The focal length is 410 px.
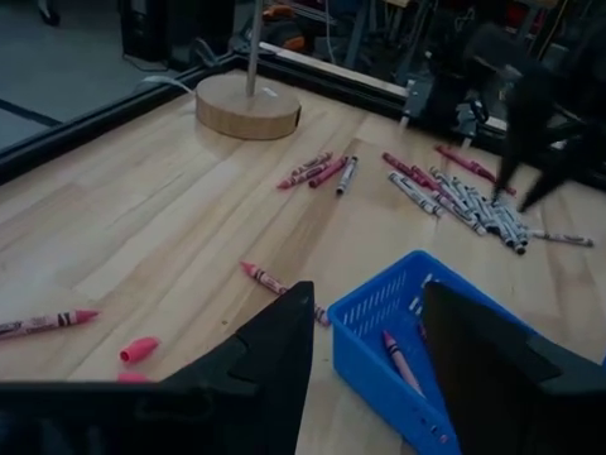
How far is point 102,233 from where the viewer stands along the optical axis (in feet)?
1.176

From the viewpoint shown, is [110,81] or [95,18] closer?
[110,81]

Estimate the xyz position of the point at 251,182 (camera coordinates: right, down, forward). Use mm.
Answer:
(-55, -49, 457)

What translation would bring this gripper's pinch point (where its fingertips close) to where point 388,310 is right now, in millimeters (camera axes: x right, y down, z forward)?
(48, 46, 211)

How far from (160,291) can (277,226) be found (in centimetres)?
12.8

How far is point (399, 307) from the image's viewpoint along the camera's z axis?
13.06 inches

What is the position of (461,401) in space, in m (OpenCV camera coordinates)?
(0.032, 0.035, 0.079)

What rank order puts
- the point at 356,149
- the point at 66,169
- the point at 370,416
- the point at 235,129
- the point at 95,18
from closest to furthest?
1. the point at 370,416
2. the point at 66,169
3. the point at 235,129
4. the point at 356,149
5. the point at 95,18

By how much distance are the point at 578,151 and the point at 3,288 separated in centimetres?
41.7

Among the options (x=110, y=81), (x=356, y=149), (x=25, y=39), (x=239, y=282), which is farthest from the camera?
(x=25, y=39)

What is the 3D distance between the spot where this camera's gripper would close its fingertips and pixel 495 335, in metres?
0.040

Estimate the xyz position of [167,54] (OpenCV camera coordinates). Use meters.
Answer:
(-0.907, -1.160, 2.835)

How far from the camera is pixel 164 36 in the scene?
2762mm

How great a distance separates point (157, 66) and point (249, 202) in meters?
2.837

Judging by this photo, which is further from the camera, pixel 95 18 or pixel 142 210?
pixel 95 18

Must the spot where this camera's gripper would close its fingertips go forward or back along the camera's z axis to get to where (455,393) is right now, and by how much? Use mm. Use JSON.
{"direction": "back", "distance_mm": 25}

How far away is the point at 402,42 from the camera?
313.7 centimetres

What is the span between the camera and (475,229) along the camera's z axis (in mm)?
461

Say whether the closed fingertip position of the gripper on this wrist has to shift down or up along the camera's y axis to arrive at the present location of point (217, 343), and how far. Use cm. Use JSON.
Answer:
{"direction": "down", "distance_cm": 6.1}

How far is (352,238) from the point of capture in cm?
41.3

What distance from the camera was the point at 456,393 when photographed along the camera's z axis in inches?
3.23

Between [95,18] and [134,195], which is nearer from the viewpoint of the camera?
[134,195]

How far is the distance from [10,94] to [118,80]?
56.6cm

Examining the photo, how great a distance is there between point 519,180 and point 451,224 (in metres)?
0.211

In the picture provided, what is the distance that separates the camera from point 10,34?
2.855m

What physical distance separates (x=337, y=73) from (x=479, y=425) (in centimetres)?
76.5

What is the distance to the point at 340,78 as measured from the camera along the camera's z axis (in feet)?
2.430
